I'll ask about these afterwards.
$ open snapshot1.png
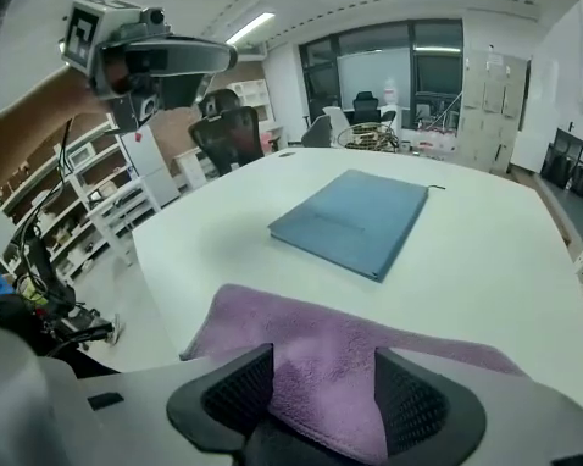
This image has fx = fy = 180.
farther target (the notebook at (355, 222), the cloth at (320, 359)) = notebook
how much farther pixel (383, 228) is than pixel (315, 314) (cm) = 6.7
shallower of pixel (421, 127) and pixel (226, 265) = pixel (226, 265)
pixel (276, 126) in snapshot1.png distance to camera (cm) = 460.7
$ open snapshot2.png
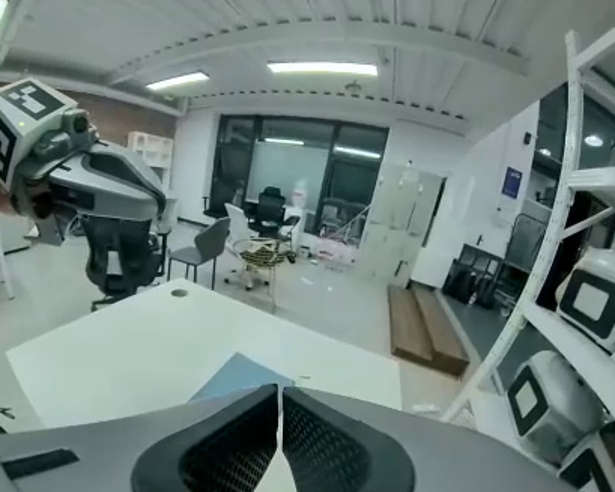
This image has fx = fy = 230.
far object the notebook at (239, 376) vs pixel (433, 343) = pixel (433, 343)
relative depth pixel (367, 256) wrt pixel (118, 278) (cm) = 238.9
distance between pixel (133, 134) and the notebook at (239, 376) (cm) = 510.5
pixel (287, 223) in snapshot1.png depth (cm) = 23.8
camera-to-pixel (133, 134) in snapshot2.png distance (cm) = 352.2
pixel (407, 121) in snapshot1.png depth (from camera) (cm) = 291.8
